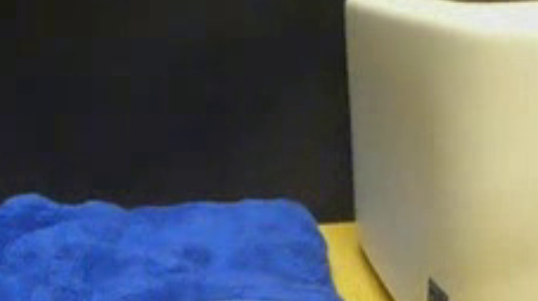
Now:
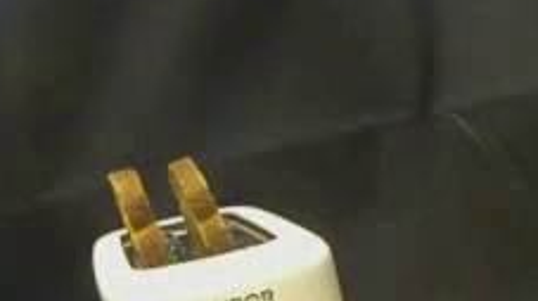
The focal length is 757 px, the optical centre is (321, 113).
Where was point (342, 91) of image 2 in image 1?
out of view
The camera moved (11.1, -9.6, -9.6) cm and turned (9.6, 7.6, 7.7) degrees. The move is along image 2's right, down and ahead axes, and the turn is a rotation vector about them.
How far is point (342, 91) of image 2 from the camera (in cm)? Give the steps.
Match in image 1: out of view, so can't triangulate
Depth by eye ≈ 57.8 cm
